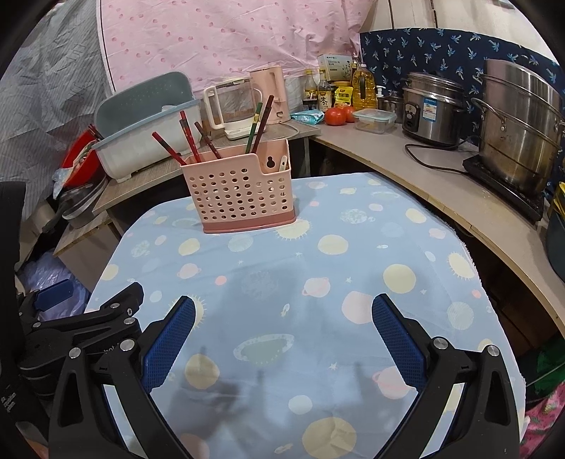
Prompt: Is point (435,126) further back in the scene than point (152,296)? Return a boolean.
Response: True

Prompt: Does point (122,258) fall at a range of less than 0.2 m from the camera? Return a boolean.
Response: False

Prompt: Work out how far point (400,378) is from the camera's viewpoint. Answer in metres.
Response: 0.18 m

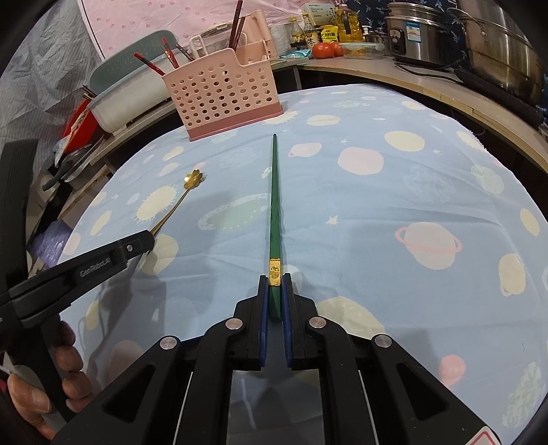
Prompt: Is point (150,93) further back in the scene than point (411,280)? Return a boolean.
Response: True

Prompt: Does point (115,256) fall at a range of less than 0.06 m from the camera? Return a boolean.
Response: False

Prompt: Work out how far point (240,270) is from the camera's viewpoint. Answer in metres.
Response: 0.14 m

